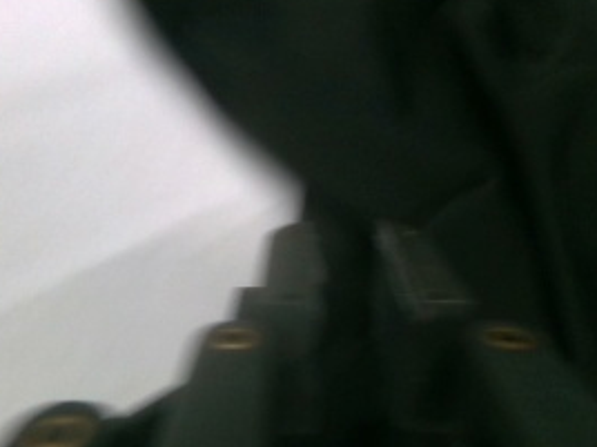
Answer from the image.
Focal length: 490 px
The surface at 431,365 and the surface at 83,436 sit about 0.049 m from each other.
The depth of the surface at 237,256 is 0.137 m.
Relative to the camera, the surface at 83,436 sits at a depth of 0.056 m.
The range from the camera to the surface at 54,138 is 0.142 m.
